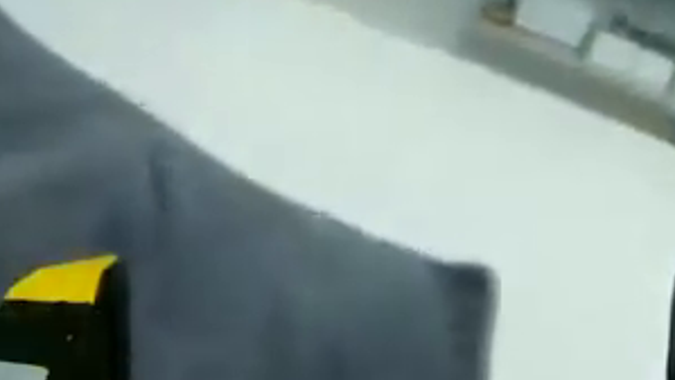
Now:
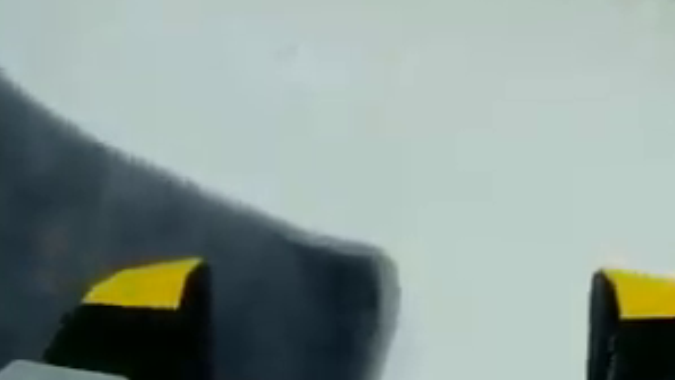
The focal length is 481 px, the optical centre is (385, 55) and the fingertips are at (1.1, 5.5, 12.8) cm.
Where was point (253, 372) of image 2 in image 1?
[397, 353]
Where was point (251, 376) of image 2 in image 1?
[395, 357]
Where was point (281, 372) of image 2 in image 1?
[420, 354]
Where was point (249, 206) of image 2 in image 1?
[383, 236]
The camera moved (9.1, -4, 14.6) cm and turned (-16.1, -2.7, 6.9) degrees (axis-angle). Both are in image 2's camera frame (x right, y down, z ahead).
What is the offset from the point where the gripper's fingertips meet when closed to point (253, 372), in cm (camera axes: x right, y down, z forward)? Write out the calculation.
In image 1: (397, 353)
Lens distortion: too large to triangulate
Estimated depth ≈ 15.6 cm
Right of the camera ≈ -5.3 cm
Down from the camera ≈ 12.6 cm
Offset = (right, down, depth) - fingertips = (-5.3, 12.6, 15.6) - (1.1, 5.5, 12.8) = (-6.4, 7.1, 2.8) cm
Would the fingertips close on that exact spot? no
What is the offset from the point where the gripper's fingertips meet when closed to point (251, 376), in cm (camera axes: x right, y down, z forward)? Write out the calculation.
In image 1: (395, 357)
Lens distortion: too large to triangulate
Estimated depth ≈ 15.4 cm
Right of the camera ≈ -5.3 cm
Down from the camera ≈ 12.7 cm
Offset = (right, down, depth) - fingertips = (-5.3, 12.7, 15.4) - (1.1, 5.5, 12.8) = (-6.4, 7.2, 2.6) cm
Would the fingertips close on that exact spot? no
